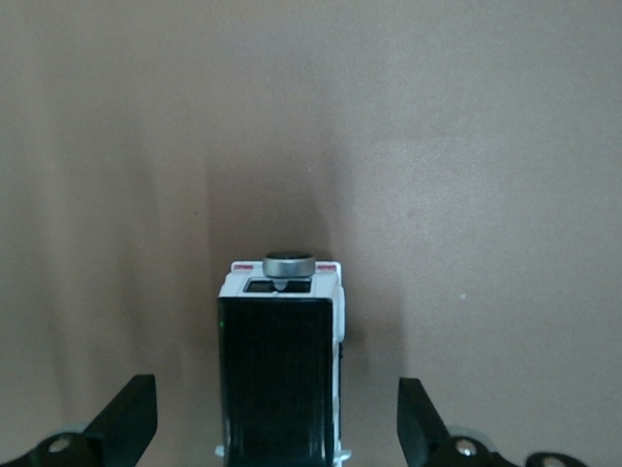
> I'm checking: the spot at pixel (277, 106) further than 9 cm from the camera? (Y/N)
Y
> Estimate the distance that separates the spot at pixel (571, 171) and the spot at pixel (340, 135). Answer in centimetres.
Close to 10.5 cm.
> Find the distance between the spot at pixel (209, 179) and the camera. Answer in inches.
I'd say 7.5 in.
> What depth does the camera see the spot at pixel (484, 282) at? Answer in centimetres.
Roughly 19.2 cm from the viewpoint.
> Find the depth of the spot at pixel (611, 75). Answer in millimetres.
Around 180 mm.
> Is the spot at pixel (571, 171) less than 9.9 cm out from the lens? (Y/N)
N
